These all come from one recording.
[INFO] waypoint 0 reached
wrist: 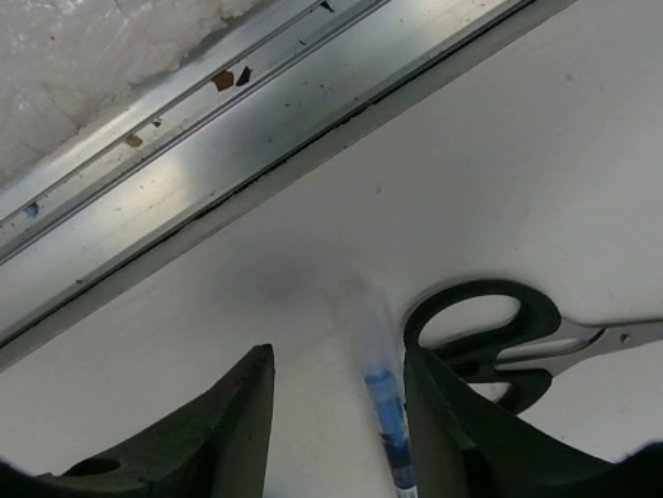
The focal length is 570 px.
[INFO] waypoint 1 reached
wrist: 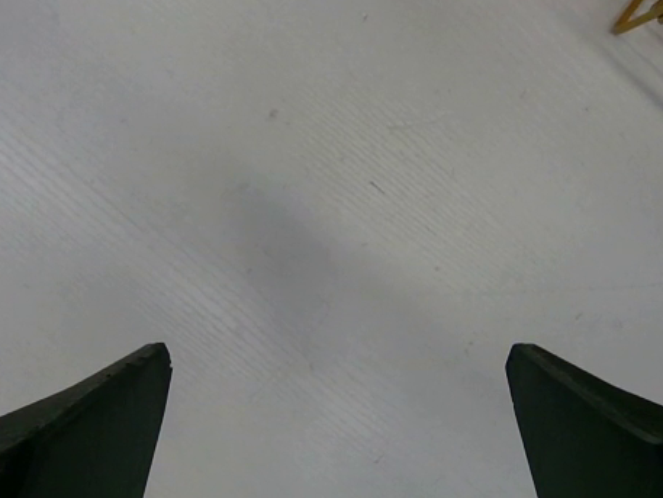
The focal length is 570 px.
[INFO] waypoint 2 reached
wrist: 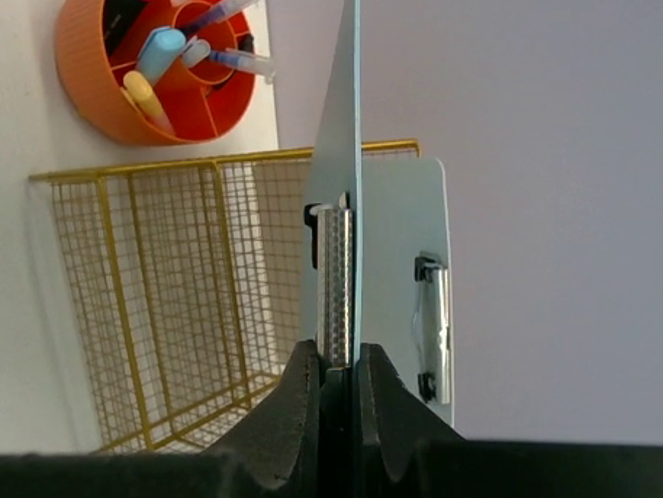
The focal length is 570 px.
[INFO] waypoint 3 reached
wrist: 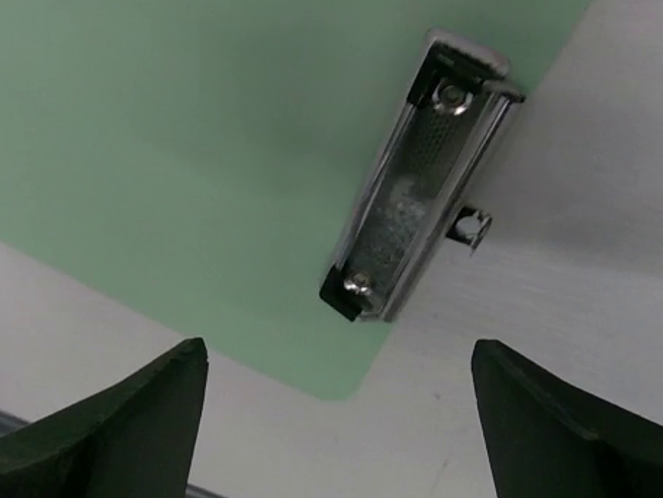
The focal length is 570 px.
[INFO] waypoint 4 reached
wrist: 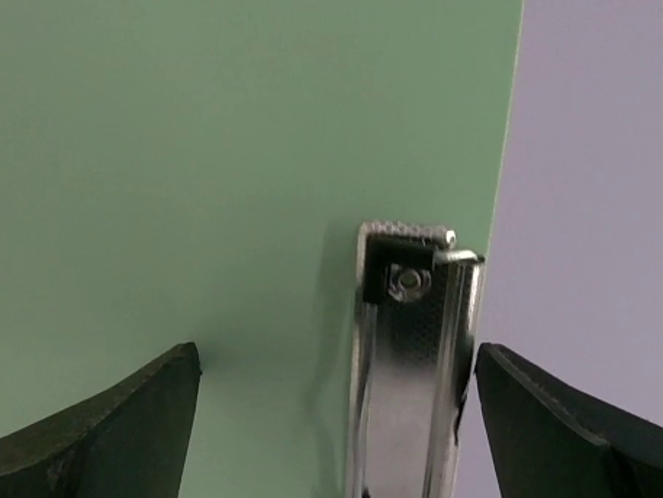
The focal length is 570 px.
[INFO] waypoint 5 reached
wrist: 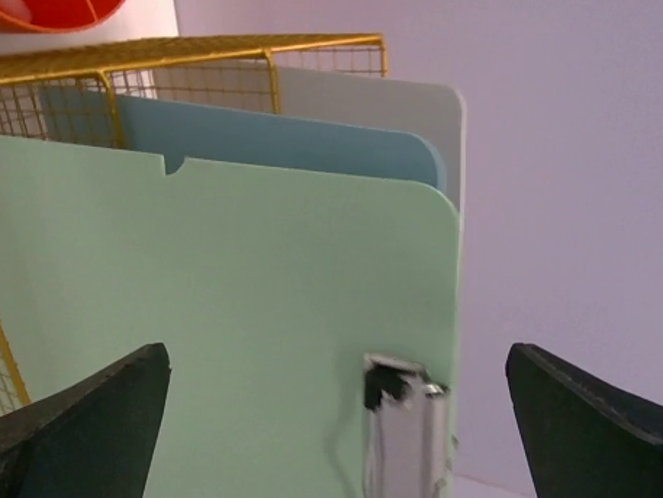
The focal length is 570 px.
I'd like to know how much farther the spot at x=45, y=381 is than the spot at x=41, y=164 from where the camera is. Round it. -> 6 cm
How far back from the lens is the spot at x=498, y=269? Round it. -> 46 cm
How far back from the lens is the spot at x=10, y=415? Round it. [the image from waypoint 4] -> 16 cm
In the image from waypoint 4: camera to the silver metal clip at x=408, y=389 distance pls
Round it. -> 13 cm
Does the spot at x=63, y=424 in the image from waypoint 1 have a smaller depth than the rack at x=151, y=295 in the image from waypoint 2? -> Yes
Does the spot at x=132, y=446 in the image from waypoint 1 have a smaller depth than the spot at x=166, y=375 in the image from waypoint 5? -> Yes
